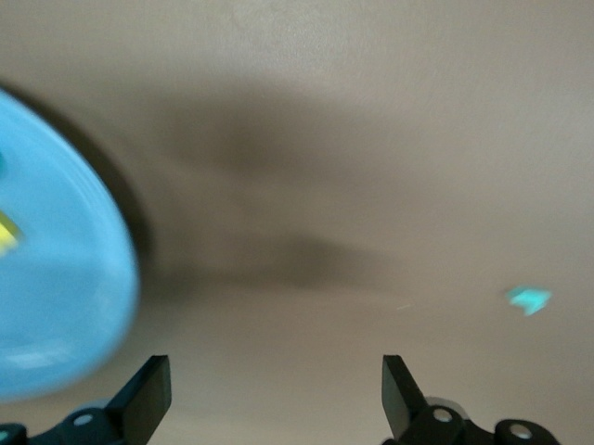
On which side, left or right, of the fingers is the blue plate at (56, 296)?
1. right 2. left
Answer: 2
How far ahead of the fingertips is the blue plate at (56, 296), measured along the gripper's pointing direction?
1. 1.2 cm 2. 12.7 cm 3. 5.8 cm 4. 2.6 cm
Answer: 3
